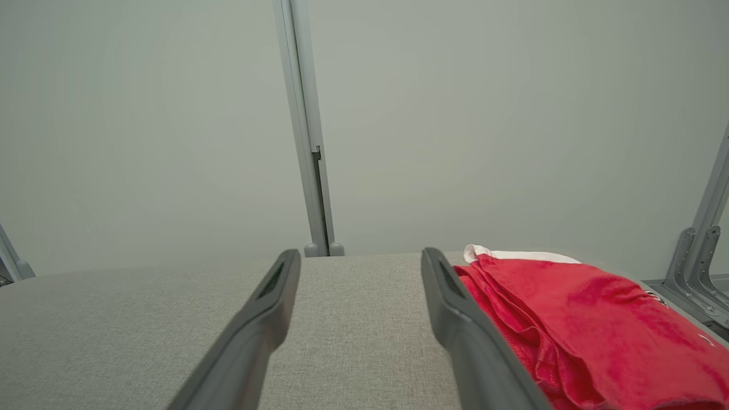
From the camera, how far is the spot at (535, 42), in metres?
0.677 metres.
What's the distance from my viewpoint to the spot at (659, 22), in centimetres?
65.5 centimetres.
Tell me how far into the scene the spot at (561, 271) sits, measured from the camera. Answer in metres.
0.269 metres.
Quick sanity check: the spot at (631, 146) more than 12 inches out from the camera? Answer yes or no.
Yes.
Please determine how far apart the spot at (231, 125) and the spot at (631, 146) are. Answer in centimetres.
97.5 centimetres.
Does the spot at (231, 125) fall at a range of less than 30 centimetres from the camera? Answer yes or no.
No.
